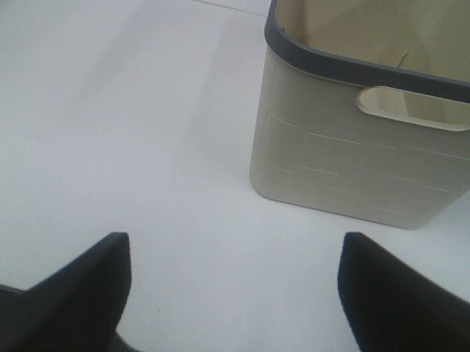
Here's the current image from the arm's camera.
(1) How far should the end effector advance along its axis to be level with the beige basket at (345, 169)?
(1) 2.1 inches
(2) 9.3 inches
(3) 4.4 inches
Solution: 2
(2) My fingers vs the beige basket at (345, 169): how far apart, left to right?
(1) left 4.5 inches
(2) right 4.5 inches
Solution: 2
